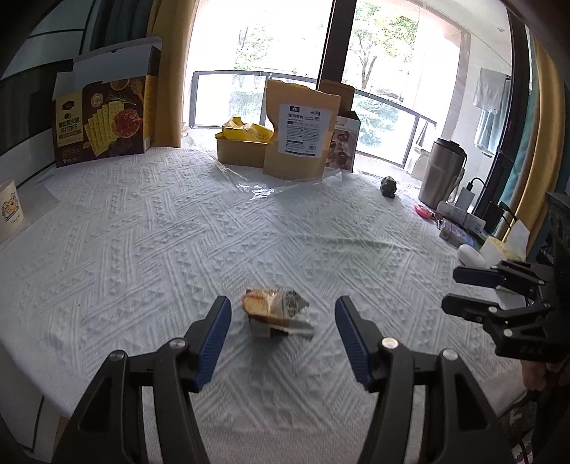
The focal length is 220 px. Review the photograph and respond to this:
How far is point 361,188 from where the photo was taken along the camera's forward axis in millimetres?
431

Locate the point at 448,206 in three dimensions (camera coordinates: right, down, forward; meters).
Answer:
(0.369, -0.081, 0.377)

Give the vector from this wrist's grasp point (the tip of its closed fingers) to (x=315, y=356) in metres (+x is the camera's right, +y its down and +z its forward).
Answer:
(0.025, 0.049, 0.014)

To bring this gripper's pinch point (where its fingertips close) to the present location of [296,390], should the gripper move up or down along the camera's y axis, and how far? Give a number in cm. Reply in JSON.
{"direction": "down", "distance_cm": 6.4}

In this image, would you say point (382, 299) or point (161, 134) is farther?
point (161, 134)

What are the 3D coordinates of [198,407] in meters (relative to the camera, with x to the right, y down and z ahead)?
(-0.052, 0.103, 0.101)

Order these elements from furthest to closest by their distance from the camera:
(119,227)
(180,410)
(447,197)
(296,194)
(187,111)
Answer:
(187,111)
(447,197)
(296,194)
(119,227)
(180,410)

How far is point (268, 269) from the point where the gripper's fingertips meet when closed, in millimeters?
82

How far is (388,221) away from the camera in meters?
0.33

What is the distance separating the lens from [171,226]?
0.792 ft

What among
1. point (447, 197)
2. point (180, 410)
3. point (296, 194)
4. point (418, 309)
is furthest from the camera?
point (447, 197)

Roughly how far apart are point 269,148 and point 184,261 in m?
0.28

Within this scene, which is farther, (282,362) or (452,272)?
(452,272)

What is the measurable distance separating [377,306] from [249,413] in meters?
0.15

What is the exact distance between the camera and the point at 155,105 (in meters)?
0.45

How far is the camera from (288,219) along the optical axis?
0.29m

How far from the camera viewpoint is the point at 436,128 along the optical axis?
152.3cm

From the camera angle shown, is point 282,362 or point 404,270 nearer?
point 282,362

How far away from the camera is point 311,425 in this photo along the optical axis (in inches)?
4.01

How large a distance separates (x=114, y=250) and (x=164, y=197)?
5.03 inches

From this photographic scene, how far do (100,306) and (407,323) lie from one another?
0.28 meters

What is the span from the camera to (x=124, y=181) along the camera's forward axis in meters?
0.32

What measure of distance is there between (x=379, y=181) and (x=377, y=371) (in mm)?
529

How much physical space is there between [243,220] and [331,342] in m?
0.18

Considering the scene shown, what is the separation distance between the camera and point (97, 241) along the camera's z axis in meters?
0.19

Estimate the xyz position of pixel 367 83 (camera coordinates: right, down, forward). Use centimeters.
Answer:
(82.5, -152.6, 156.7)

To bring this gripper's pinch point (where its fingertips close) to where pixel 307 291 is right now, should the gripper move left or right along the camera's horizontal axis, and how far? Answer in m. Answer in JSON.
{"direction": "right", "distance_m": 0.023}
